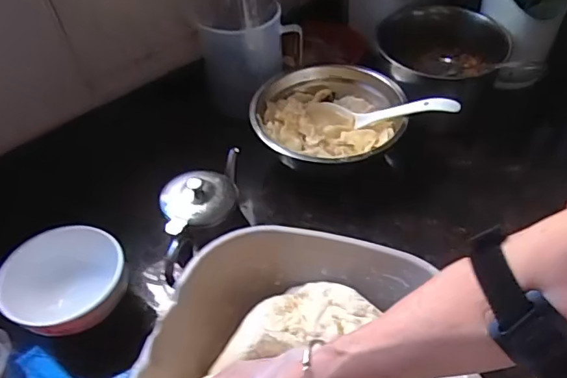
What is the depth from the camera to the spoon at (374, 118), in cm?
63.3
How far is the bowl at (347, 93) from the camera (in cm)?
64.2
